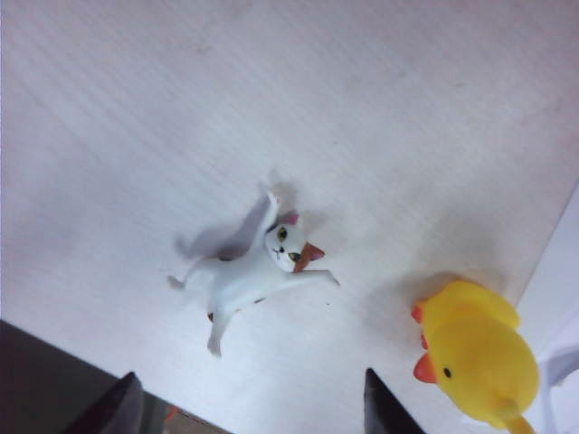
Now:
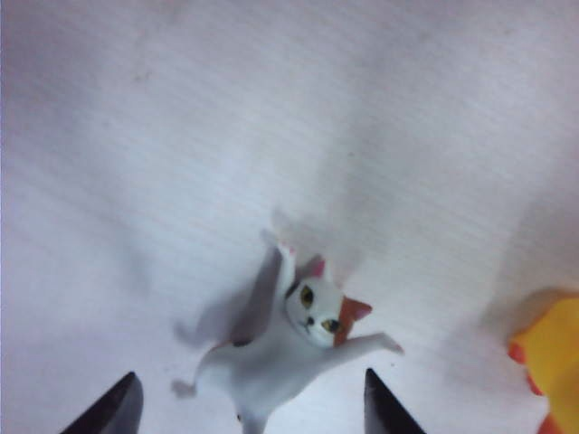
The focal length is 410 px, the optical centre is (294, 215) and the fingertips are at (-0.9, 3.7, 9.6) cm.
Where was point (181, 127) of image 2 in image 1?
[220, 92]
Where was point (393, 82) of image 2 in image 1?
[375, 100]
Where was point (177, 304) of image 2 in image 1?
[183, 222]
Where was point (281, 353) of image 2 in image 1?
[255, 269]
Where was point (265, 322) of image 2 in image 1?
[246, 247]
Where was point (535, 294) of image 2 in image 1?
[439, 274]
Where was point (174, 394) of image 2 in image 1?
[168, 284]
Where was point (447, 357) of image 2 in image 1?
[368, 307]
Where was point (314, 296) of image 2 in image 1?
[287, 234]
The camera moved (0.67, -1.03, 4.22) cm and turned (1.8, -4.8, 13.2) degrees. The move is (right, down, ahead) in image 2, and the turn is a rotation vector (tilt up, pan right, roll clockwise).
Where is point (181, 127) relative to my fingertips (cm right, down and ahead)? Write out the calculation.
In image 1: (220, 92)
Lens distortion: small
Corrected for the turn = (220, 92) rotated by (-1.8, 4.8, -13.2) degrees = (231, 123)
Parallax in x = 231 - 181 = 50 px
Pixels from centre = 231 - 294 = -63 px
Depth = (focal length * move right - pixels from centre * move ahead) / parallax = (410 * 0.67 - (-63) * 4.22) / 50 = (274.7 - (-265.86)) / 50 = 540.56 / 50 = 10.8 cm
Right of the camera = (x - centre x) * depth / focal length = (181 - 294) * 10.8 / 410 = -3.0 cm
Down from the camera = (y - centre y) * depth / focal length = (127 - 215) * 10.8 / 410 = -2.3 cm
Offset = (right, down, depth) - fingertips = (-3.0, -2.3, 10.8) - (-0.9, 3.7, 9.6) = (-2.1, -6.0, 1.2) cm
If I closed now, would that point be between the fingertips? no
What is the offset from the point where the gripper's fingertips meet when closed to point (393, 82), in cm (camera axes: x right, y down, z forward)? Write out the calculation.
In image 1: (375, 100)
Lens distortion: small
Corrected for the turn = (375, 100) rotated by (-1.8, 4.8, -13.2) degrees = (383, 92)
Parallax in x = 383 - 393 = -10 px
Pixels from centre = 383 - 294 = 89 px
Depth = (focal length * move right - pixels from centre * move ahead) / parallax = (410 * 0.67 - 89 * 4.22) / (-10) = (274.7 - 375.58) / (-10) = -100.88 / (-10) = 10.1 cm
Right of the camera = (x - centre x) * depth / focal length = (393 - 294) * 10.1 / 410 = 2.4 cm
Down from the camera = (y - centre y) * depth / focal length = (82 - 215) * 10.1 / 410 = -3.3 cm
Offset = (right, down, depth) - fingertips = (2.4, -3.3, 10.1) - (-0.9, 3.7, 9.6) = (3.3, -7.0, 0.5) cm
If I closed now, would that point be between the fingertips? no
